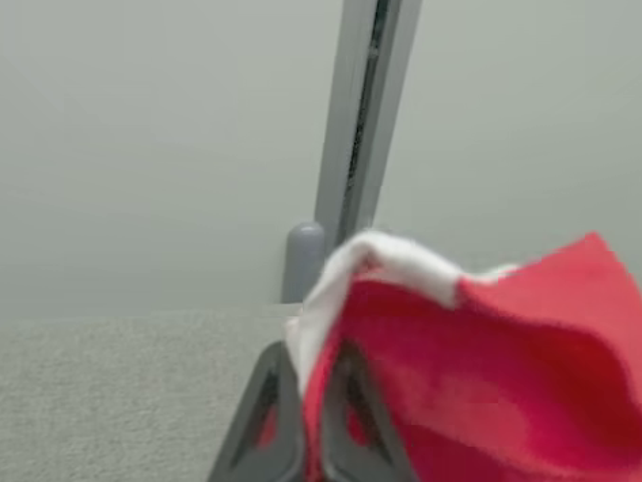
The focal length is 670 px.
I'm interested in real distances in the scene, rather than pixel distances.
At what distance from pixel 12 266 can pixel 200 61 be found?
261 mm

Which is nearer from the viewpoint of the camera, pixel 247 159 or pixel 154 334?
pixel 154 334

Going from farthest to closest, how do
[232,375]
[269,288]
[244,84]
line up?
[269,288] > [244,84] > [232,375]

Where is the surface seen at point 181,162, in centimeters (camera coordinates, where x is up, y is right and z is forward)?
(7.1, -12.7, 61.0)

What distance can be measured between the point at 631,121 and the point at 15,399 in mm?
654

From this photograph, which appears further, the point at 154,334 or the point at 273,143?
the point at 273,143

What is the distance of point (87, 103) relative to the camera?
0.560m

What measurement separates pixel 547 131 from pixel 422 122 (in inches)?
5.43

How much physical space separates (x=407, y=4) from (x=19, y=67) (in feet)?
1.049

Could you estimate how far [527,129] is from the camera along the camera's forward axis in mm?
683

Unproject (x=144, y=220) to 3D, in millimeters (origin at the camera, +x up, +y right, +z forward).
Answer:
(19, -166, 633)

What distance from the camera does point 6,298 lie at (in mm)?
641

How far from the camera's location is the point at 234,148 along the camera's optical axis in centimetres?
61.6

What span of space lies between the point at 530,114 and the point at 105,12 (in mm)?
404

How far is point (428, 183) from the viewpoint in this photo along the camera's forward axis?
2.274ft

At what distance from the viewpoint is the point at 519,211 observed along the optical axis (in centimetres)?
74.0

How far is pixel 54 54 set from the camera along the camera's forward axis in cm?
53.2

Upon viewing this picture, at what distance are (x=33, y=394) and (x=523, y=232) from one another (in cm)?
59.9

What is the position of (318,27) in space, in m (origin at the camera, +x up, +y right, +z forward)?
(0.179, -0.004, 0.573)

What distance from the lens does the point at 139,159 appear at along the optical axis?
23.56 inches

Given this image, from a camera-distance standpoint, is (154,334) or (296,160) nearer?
(154,334)

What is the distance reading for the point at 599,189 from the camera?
0.748 meters

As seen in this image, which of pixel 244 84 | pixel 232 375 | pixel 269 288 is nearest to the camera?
pixel 232 375
